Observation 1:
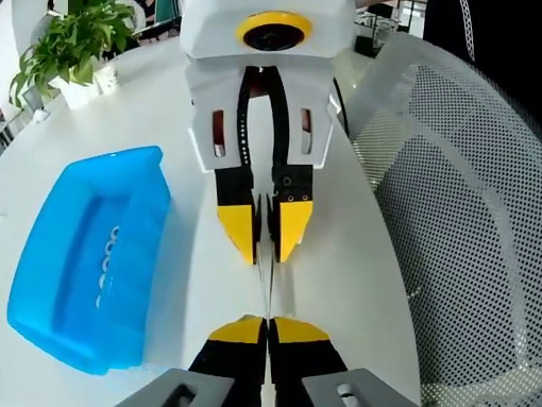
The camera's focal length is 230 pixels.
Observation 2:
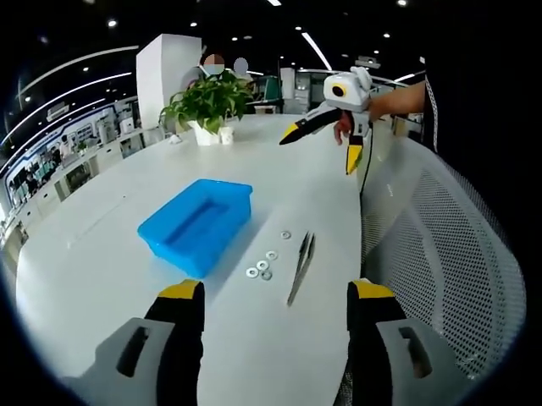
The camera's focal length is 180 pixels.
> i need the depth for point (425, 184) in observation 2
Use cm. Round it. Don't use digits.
twenty centimetres
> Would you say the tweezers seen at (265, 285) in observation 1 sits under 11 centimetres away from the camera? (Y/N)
N
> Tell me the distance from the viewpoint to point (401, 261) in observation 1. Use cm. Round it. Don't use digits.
nineteen centimetres
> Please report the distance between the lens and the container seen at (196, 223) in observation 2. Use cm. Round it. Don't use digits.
twenty-nine centimetres
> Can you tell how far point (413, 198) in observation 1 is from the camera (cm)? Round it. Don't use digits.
nineteen centimetres
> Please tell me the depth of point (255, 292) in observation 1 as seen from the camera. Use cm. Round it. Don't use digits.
fourteen centimetres
